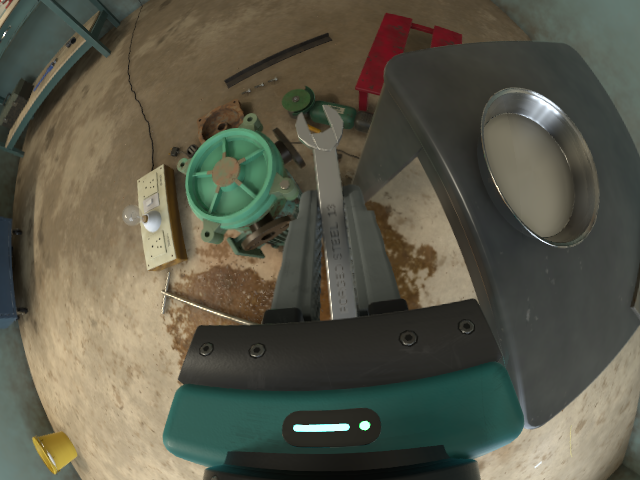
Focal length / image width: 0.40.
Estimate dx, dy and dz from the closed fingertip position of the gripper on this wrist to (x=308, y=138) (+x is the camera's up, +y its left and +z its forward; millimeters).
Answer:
(34, 15, -20)

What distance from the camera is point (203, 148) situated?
37.7 centimetres

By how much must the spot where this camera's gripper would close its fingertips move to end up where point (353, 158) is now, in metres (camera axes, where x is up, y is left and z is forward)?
(0.201, -0.086, 0.522)

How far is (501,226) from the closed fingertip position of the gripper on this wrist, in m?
0.15

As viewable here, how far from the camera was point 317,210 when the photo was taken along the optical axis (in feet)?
0.46

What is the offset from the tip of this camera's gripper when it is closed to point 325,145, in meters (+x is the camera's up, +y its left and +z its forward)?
(0.029, 0.005, -0.021)

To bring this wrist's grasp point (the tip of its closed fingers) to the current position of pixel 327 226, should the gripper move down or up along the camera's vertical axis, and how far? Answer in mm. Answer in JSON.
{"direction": "down", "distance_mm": 19}

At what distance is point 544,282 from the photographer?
0.576 ft

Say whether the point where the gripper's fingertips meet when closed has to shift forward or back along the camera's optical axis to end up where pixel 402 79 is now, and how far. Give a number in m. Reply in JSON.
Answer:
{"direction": "forward", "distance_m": 0.049}

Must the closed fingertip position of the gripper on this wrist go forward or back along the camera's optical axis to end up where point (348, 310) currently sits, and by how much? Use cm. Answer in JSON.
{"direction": "back", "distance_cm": 2.5}

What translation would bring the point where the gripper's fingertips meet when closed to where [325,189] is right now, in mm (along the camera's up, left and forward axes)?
(2, 5, -21)

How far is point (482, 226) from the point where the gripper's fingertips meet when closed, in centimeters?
13.5

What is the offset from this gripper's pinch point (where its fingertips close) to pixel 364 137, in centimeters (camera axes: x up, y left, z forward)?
(26.8, -12.0, 52.6)

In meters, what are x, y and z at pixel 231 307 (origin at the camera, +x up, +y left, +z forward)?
(-0.191, 0.251, 0.681)

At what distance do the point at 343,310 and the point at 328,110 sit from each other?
12.1cm

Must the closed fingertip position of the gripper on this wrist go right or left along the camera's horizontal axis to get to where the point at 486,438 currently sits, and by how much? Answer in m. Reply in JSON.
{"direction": "right", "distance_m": 0.023}

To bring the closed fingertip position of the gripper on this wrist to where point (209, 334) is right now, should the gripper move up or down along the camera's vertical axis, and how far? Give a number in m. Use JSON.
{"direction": "down", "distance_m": 0.053}

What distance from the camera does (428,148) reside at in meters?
0.21
